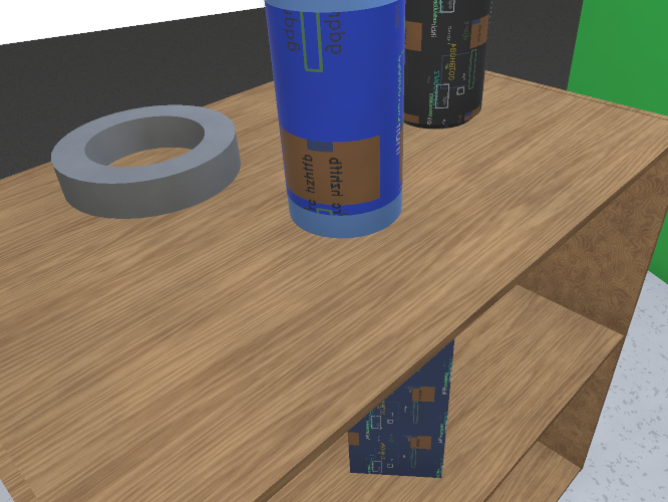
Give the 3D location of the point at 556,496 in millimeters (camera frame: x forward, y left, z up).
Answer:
(639, -243, -268)

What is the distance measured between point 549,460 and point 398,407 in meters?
0.374

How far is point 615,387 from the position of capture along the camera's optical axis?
76.3cm

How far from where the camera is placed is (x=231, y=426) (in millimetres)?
231

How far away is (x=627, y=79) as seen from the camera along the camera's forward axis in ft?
2.942

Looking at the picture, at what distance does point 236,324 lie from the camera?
278 millimetres

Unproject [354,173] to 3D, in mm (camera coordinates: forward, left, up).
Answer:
(308, -11, 40)

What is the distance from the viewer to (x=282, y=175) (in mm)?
394

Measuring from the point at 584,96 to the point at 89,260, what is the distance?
0.387m

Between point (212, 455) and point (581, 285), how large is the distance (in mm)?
436

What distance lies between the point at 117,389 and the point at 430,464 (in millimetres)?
258

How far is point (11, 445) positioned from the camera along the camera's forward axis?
230mm

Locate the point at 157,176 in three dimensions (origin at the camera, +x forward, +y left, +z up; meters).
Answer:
(0.350, 0.102, 0.043)

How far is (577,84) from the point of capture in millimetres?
998

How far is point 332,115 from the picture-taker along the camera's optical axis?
28.9cm

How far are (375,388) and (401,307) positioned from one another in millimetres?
51

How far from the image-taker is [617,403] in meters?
0.742

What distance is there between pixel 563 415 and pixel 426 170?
39.8 centimetres
